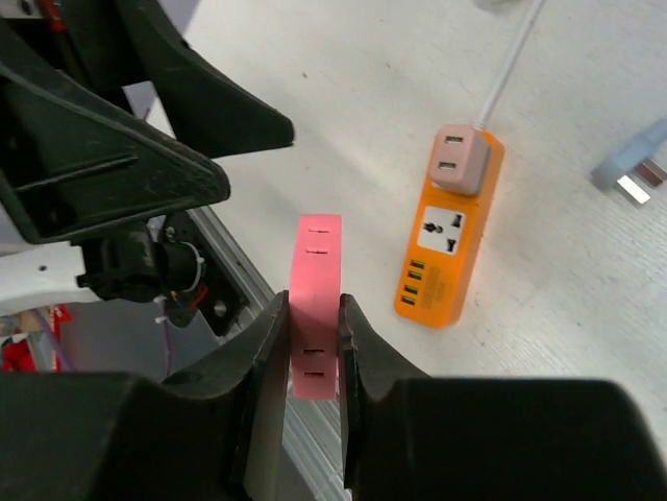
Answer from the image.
Q: Which would the camera see as farther away: the surface at (474,372) or the surface at (590,314)?
A: The surface at (474,372)
Q: How far does the camera sit from the surface at (352,371), in inches?
A: Approx. 3.2 inches
Q: Camera-to-surface at (608,146) range, in inches?
A: Approx. 11.3 inches
Q: Estimate, in the real 3D scene, the distance from the surface at (352,371) to the surface at (590,314). (in inches)
A: Approx. 11.0 inches
Q: How much farther into the scene does the surface at (643,111) lie than the surface at (69,219), in inches?
A: Approx. 4.3 inches
Q: how far away is the surface at (540,228) from the camera in this shot
(in inches)
A: Approx. 12.3 inches
Q: The surface at (474,372) from the surface at (643,111), distance, in inches?
A: Approx. 8.9 inches
